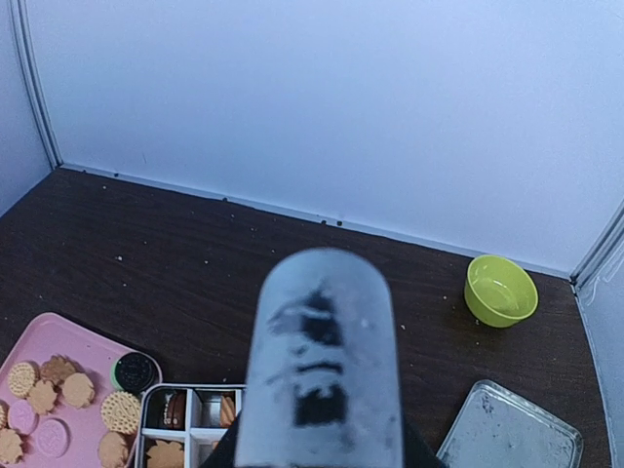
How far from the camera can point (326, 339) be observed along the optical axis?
0.078 meters

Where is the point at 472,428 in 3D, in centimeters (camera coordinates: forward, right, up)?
(29.5, 17.3, -21.9)

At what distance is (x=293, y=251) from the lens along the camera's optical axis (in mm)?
484

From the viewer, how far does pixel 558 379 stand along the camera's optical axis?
341 millimetres

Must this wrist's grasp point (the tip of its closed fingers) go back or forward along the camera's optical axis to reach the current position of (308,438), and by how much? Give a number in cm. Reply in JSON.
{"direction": "back", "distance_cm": 3.3}

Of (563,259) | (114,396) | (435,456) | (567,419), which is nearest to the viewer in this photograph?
(435,456)

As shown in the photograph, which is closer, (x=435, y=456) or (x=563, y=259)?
(x=435, y=456)

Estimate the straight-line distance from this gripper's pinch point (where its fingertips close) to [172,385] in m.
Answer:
0.232

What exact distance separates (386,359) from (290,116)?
17.14 inches

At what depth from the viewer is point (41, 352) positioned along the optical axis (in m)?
0.296

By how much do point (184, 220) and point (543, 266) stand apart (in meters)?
0.649

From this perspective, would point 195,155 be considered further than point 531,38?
Yes

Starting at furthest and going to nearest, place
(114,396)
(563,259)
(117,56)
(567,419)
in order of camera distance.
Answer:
(563,259), (117,56), (567,419), (114,396)

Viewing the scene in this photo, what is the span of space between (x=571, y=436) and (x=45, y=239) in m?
0.842

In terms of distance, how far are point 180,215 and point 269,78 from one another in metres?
0.261

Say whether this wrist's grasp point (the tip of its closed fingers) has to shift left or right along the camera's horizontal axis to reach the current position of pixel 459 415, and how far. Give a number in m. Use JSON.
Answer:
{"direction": "right", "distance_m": 0.157}

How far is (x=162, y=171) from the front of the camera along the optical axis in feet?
1.912

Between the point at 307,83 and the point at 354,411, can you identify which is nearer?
the point at 354,411

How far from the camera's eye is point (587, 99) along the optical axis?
1.078 ft

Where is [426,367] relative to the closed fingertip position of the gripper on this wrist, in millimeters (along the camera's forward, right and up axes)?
(266, 130, -107)

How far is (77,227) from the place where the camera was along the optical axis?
0.468 m

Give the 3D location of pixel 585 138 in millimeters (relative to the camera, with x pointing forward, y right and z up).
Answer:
(363, 397, 137)

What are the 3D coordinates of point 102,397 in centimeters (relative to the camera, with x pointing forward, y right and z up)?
(27.8, -23.4, -18.1)

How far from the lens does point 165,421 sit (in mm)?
243

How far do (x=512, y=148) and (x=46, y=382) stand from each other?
0.676 m

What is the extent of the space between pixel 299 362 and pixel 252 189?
0.512 meters

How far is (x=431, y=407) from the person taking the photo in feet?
1.048
